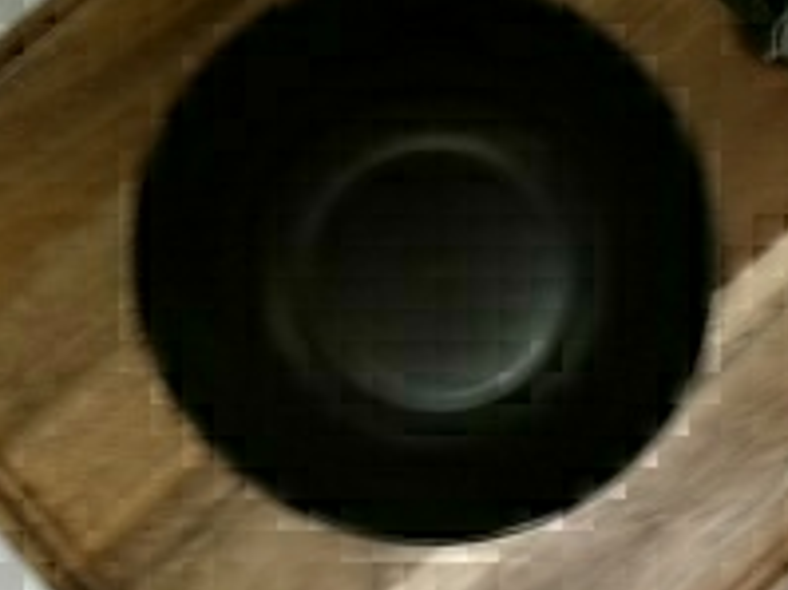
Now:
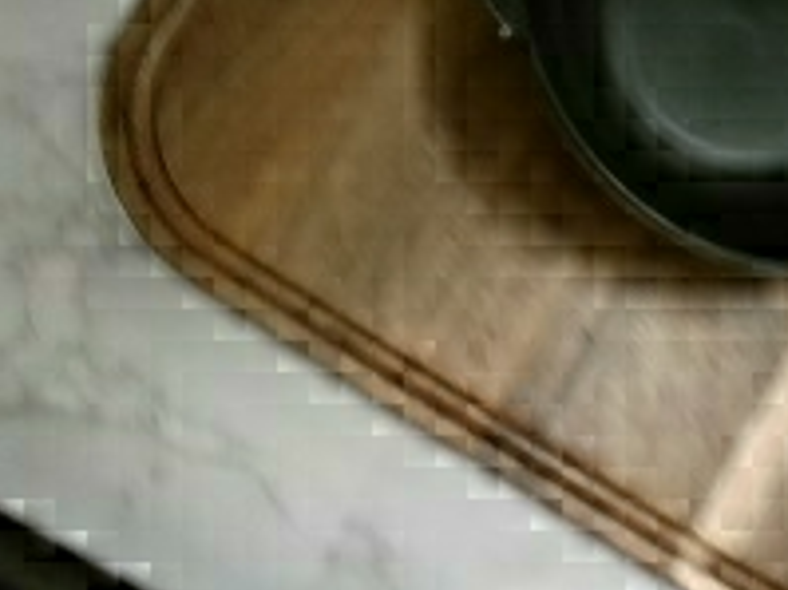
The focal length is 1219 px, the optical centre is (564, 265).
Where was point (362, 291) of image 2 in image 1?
[3, 415]
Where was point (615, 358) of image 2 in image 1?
[217, 541]
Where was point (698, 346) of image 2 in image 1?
[308, 550]
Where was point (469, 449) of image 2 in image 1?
[53, 586]
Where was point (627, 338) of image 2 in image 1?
[235, 526]
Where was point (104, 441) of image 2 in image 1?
out of view
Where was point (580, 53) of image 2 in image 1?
[259, 256]
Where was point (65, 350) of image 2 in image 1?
out of view
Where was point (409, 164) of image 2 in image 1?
[88, 313]
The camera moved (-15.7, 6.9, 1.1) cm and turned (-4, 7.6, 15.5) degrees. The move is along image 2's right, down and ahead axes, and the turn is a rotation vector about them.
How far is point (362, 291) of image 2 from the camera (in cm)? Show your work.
In image 1: (3, 415)
Lens distortion: small
Corrected for the turn = (3, 415) rotated by (4, -7.6, -15.5) degrees = (-143, 513)
Shift in x = -143 - 362 = -505 px
Pixels from centre = -143 - 564 = -707 px
Depth = (focal length * move right - pixels from centre * move ahead) / shift = (1219 * (-15.7) - (-707) * 1.1) / (-505) = (-19138.3 - (-777.7)) / (-505) = -18360.6 / (-505) = 36.4 cm
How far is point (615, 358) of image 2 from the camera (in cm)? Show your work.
In image 1: (217, 541)
Lens distortion: small
Corrected for the turn = (217, 541) rotated by (4, -7.6, -15.5) degrees = (123, 570)
Shift in x = 123 - 615 = -492 px
Pixels from centre = 123 - 564 = -441 px
Depth = (focal length * move right - pixels from centre * move ahead) / shift = (1219 * (-15.7) - (-441) * 1.1) / (-492) = (-19138.3 - (-485.1)) / (-492) = -18653.2 / (-492) = 37.9 cm
